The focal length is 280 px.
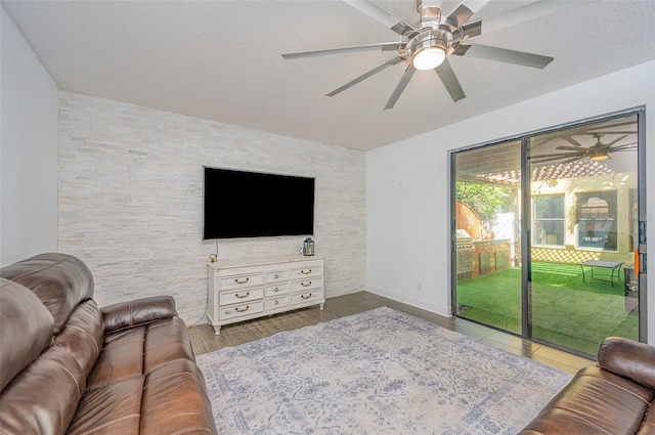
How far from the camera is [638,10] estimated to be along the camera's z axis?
162 centimetres

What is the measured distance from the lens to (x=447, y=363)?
7.79ft

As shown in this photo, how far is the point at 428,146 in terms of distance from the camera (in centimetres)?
388

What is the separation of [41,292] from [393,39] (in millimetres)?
2562

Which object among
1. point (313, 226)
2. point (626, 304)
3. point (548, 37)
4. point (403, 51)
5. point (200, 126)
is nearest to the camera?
point (403, 51)

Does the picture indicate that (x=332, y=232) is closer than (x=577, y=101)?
No

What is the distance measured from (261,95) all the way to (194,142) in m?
1.14

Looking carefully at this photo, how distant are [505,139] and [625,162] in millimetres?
998

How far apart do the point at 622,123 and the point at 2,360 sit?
4.03 meters

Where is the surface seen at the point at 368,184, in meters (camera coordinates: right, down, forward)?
(0.73, -0.57, 4.88)

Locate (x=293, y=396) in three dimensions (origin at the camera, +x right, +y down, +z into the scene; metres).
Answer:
(-0.24, 1.26, 1.96)

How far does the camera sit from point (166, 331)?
191cm

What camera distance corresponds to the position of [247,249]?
3695mm

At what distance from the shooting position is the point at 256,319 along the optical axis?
11.3 feet

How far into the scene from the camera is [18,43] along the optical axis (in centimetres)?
181

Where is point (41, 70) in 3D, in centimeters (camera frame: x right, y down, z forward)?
(-224, -116, 219)

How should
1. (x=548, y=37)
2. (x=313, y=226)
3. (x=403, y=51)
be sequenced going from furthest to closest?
(x=313, y=226)
(x=548, y=37)
(x=403, y=51)

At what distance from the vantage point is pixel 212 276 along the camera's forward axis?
3186mm

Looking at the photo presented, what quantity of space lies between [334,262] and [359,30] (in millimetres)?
3335

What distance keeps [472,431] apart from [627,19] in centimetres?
266

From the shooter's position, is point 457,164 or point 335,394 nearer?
point 335,394

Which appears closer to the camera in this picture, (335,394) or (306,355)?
(335,394)

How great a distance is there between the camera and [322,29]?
179 centimetres
